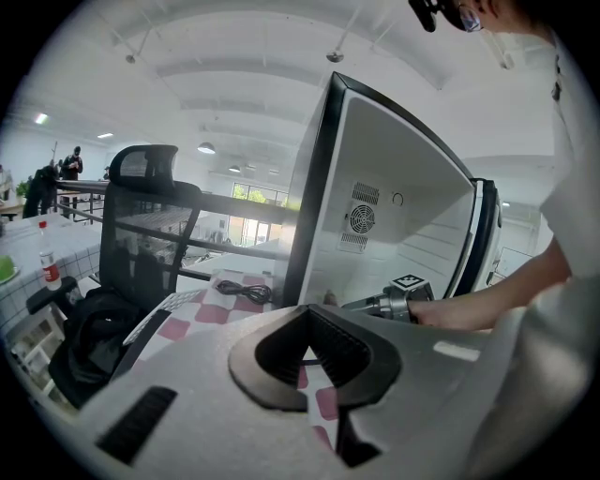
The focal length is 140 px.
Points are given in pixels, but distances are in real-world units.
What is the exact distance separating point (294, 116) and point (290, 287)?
4.257m

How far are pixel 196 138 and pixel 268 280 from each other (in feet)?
15.774

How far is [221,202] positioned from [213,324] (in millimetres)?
437

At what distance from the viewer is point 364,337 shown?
62 millimetres

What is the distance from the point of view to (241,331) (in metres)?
0.068

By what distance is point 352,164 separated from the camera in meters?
0.317

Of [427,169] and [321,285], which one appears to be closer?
[427,169]

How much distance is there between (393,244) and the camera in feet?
1.435

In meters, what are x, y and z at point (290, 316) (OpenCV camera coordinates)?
(-0.009, 0.052, 0.088)

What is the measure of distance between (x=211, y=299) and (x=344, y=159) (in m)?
0.521

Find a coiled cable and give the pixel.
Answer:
(243,292)

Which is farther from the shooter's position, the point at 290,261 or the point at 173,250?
the point at 173,250

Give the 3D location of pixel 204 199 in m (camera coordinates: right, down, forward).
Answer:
(-0.370, -0.150, 0.460)

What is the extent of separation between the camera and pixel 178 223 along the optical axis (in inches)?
16.01

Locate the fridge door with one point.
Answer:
(487,245)

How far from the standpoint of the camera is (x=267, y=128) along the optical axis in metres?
3.230

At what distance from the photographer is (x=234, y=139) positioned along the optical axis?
10.466 ft

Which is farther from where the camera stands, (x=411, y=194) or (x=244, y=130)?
(x=244, y=130)

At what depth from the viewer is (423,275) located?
13.15 inches
